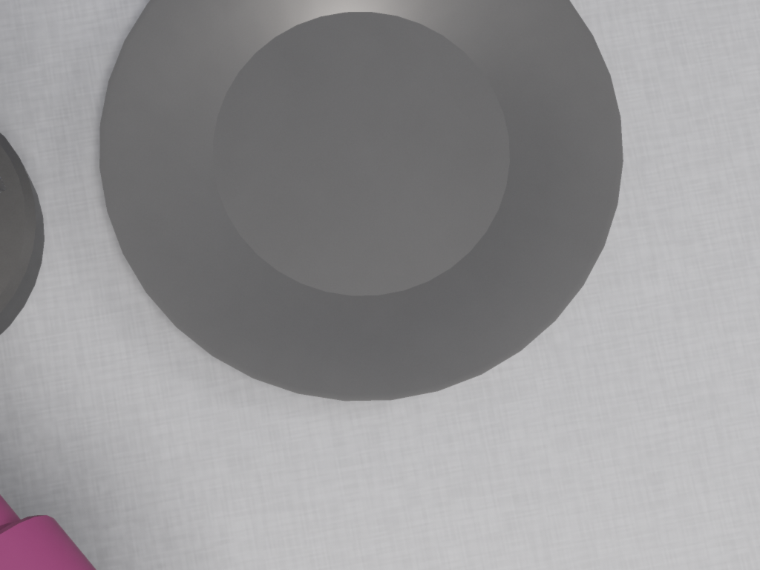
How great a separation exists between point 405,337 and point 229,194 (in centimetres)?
10.9

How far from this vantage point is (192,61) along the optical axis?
34.47 inches

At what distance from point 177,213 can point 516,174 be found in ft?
0.532

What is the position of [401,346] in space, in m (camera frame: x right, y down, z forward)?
(0.010, 0.028, 0.846)

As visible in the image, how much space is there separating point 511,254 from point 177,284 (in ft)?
0.515

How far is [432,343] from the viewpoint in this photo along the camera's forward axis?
2.775 ft

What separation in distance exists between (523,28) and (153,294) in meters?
0.219

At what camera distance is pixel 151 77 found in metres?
0.869

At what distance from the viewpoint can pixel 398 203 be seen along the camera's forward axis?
2.854ft

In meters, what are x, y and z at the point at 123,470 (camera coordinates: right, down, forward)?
(-0.118, 0.085, 0.840)

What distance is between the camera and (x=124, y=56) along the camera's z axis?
0.868 meters

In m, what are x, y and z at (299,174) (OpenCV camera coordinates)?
(-0.038, -0.052, 0.871)

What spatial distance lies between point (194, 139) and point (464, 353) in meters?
0.164

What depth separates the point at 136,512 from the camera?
32.93 inches

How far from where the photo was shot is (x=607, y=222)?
0.857 metres

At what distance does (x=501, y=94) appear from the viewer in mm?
883

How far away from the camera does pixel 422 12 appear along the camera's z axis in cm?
89.0

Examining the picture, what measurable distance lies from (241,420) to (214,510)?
0.043 meters
